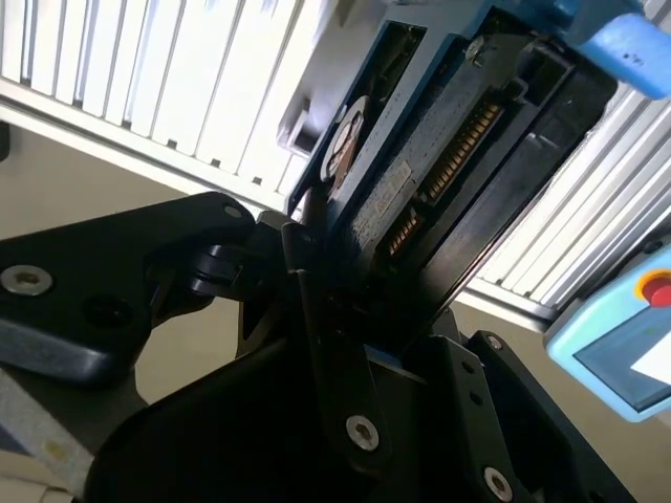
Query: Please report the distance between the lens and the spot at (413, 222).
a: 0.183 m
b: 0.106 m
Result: b
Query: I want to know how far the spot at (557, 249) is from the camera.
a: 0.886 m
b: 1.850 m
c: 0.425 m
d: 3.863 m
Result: c
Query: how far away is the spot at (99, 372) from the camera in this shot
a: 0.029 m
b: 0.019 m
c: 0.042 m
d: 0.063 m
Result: d
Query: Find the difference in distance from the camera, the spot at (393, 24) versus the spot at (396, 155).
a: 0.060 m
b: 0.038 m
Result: b
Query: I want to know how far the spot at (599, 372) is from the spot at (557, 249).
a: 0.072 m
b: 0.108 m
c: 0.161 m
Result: c
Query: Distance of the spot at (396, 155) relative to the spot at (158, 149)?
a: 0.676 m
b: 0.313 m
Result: b
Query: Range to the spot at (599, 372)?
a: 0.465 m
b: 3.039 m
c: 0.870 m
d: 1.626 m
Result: a
